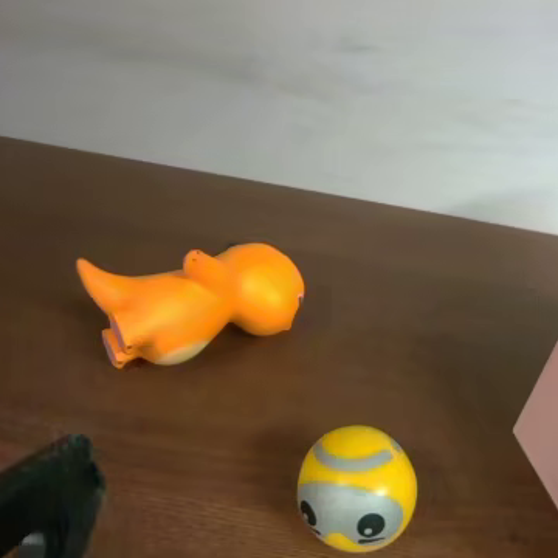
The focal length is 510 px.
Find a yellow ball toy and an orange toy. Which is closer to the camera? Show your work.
Yellow ball toy: at (357, 487), depth ≈ 22.5 cm
Orange toy: at (171, 309), depth ≈ 30.6 cm
Compare the depths: 22.5 < 30.6
Answer: yellow ball toy
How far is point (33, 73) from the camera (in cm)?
58.7
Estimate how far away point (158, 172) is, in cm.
60.5
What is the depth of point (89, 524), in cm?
9.3
